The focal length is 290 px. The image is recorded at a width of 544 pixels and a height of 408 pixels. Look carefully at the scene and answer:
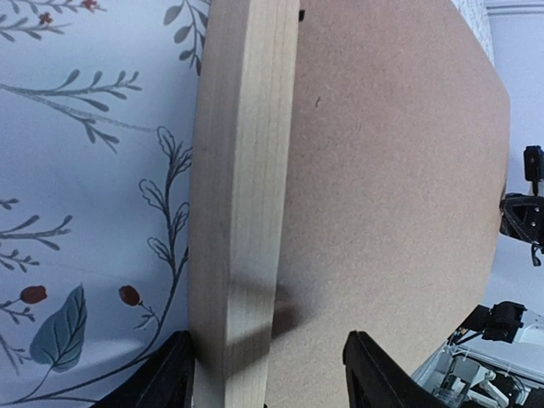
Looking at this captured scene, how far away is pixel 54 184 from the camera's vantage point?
0.063m

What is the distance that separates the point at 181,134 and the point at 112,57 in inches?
1.27

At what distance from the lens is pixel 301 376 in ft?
0.382

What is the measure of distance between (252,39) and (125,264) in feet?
0.240

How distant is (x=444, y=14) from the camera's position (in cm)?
15.7

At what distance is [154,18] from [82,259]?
2.94 inches

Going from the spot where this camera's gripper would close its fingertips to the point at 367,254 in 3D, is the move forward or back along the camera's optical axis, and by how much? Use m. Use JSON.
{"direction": "forward", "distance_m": 0.034}

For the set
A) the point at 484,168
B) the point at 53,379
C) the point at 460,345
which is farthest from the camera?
the point at 460,345

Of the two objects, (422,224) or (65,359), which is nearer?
(65,359)

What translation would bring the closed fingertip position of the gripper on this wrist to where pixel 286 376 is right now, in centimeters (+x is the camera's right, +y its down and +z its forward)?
(0.7, 2.5, 1.7)

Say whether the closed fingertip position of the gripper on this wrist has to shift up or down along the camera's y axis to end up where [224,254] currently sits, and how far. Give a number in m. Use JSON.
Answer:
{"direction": "up", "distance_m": 0.038}

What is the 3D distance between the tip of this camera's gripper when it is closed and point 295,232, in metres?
0.042

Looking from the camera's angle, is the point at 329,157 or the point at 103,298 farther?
the point at 329,157

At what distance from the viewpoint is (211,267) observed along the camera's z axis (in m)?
0.077

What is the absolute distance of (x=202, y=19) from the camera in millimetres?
82

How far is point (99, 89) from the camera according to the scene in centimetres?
6.6

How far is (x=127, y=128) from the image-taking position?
74mm

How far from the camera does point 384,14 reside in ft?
0.381

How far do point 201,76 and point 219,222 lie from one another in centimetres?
4.6

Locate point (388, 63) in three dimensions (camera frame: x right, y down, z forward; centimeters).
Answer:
(5.7, -6.5, 11.9)

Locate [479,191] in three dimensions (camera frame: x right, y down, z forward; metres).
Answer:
(0.209, -0.009, 0.236)

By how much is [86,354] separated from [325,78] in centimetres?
12.7

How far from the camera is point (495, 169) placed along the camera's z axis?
0.898 ft

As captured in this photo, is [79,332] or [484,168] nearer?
[79,332]

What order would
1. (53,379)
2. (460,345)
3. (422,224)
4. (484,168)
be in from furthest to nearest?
(460,345) → (484,168) → (422,224) → (53,379)

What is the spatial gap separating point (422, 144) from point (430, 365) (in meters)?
0.494

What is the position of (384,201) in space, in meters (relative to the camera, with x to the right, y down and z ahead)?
(0.054, 0.000, 0.129)
